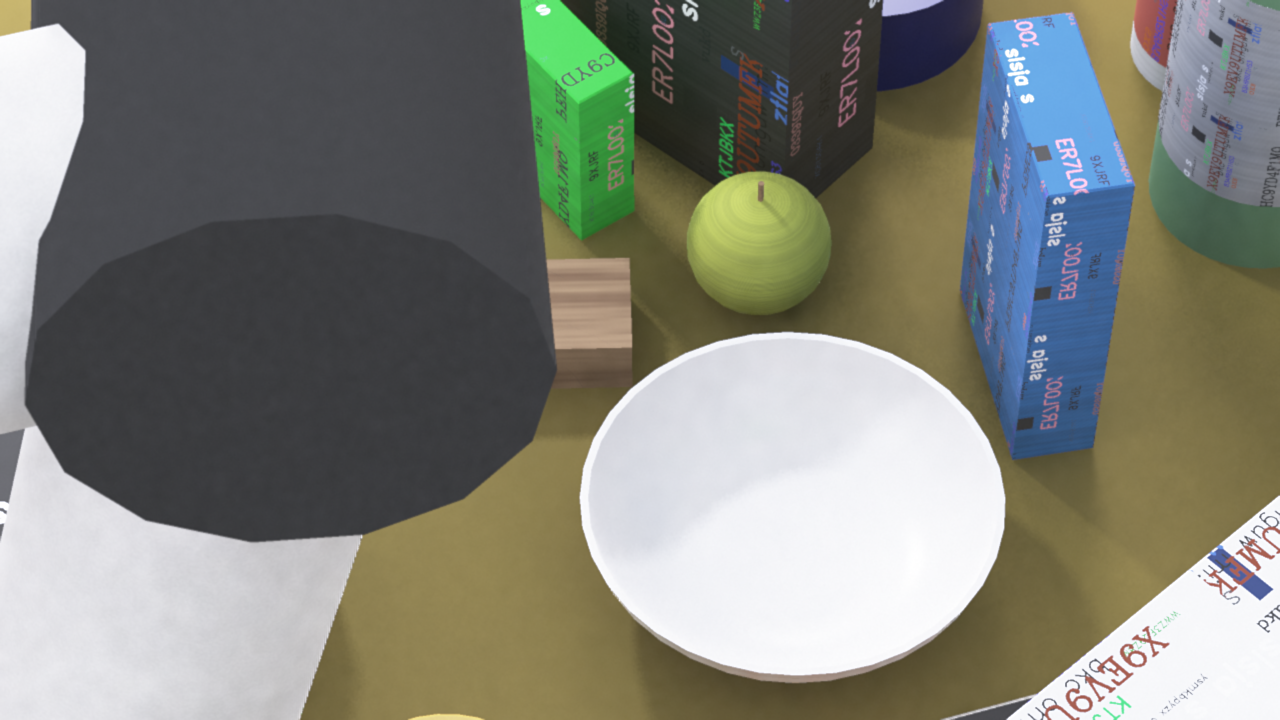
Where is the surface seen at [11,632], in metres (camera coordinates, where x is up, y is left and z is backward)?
(-0.064, 0.148, -0.863)

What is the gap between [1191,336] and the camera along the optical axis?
153.5 cm

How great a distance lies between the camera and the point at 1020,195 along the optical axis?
1.410 meters

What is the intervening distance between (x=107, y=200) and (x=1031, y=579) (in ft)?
2.629

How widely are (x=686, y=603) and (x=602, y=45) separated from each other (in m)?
0.241

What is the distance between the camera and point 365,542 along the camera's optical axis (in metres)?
1.470

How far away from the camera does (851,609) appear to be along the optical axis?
4.738 ft

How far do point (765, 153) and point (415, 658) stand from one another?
270mm

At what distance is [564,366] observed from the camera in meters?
1.507

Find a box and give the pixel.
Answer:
[1044, 234]

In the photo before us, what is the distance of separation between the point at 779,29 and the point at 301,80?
0.778 meters

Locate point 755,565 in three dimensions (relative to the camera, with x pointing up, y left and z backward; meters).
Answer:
(-0.082, -0.046, -1.458)

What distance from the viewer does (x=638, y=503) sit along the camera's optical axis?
146.3 cm

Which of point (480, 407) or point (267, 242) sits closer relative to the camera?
point (267, 242)

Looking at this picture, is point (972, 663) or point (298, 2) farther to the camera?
point (972, 663)

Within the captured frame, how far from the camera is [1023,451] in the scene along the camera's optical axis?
149.1 centimetres

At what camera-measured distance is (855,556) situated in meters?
1.460
